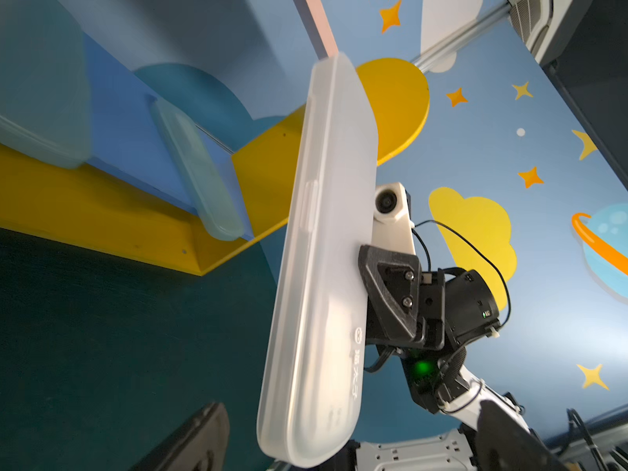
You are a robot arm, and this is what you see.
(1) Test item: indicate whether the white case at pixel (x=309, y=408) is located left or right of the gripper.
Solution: left
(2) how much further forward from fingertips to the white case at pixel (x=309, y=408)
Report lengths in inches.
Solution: 0.6 inches
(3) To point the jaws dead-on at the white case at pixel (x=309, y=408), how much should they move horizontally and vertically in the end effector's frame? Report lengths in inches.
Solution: left 0.8 inches, down 0.8 inches
